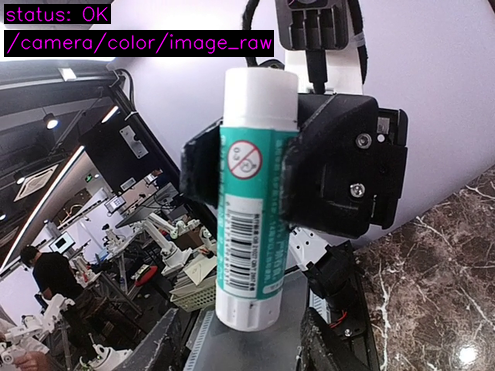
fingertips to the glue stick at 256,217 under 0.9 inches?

nope

